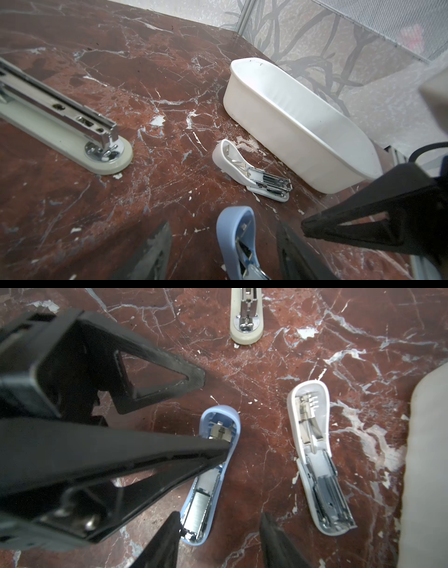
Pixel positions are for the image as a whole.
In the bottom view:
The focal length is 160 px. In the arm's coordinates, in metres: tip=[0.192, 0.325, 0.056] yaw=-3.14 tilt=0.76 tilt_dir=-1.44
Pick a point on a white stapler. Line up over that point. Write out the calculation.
White stapler: pixel (317, 462)
Where the gripper would land: (223, 506)
Gap right in the picture ≈ 0.077 m
Gap up in the picture ≈ 0.033 m
Picture right, in the arm's axes = (cos(yaw), sin(yaw)) = (cos(-3.14), sin(-3.14)) = (-1.000, -0.002)
Picture up, in the arm's axes = (-sin(yaw), cos(yaw)) = (0.002, -1.000)
Move = gap right × picture right + gap up × picture up = 0.077 × (-1.000, -0.002) + 0.033 × (0.002, -1.000) = (-0.077, -0.033) m
New position = tip + move = (0.192, 0.325) + (-0.077, -0.033) = (0.115, 0.292) m
Distance to move = √((-0.077)² + (-0.033)²) = 0.084 m
Lined up to begin with (within 0.02 m)? 0.084 ≥ 0.02, so no
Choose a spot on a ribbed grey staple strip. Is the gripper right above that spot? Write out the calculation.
Ribbed grey staple strip: pixel (200, 504)
Where the gripper would land: (223, 506)
Gap right in the picture ≈ -0.018 m
Gap up in the picture ≈ 0.003 m
Picture right, in the arm's axes = (cos(yaw), sin(yaw)) = (cos(-3.14), sin(-3.14)) = (-1.000, -0.002)
Picture up, in the arm's axes = (-sin(yaw), cos(yaw)) = (0.002, -1.000)
Move = gap right × picture right + gap up × picture up = -0.018 × (-1.000, -0.002) + 0.003 × (0.002, -1.000) = (0.018, -0.003) m
New position = tip + move = (0.192, 0.325) + (0.018, -0.003) = (0.210, 0.322) m
Distance to move = √(0.018² + (-0.003)²) = 0.018 m
Lined up (within 0.02 m)? 0.018 < 0.02, so yes
